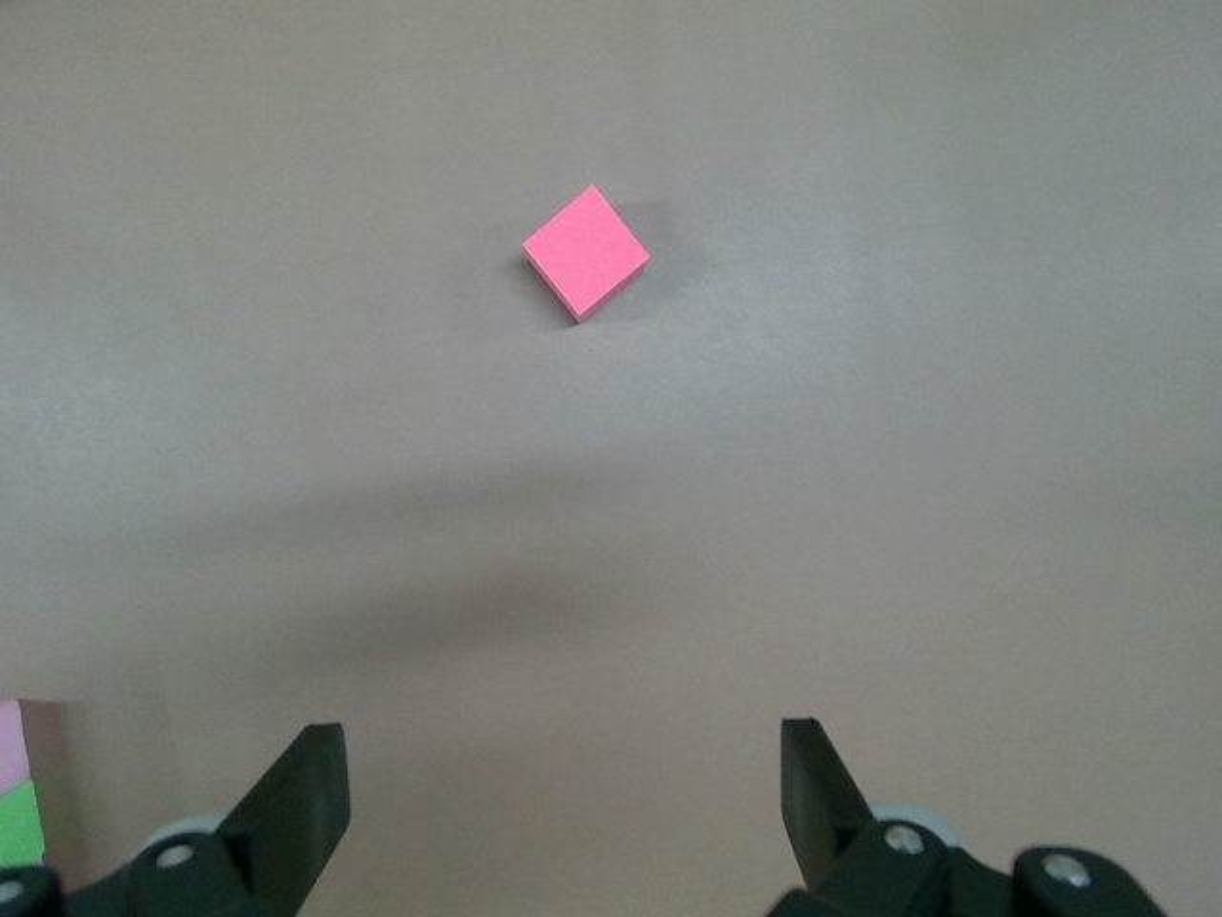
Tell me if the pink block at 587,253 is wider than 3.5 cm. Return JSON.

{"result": true}

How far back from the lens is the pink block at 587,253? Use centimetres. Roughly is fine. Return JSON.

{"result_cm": 48}

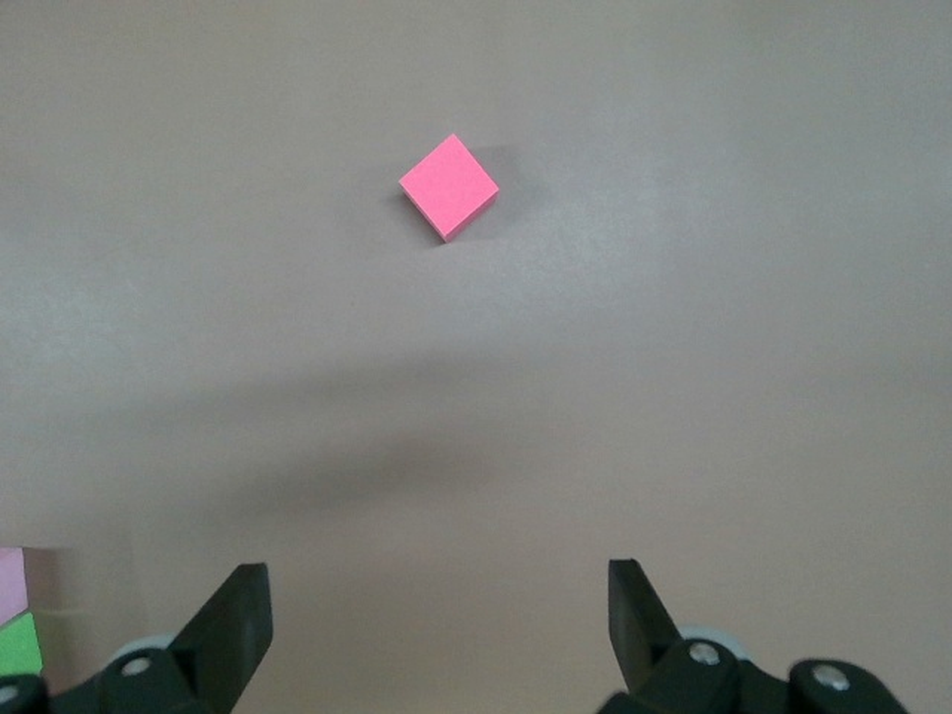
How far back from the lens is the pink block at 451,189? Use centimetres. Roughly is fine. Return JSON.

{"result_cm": 47}

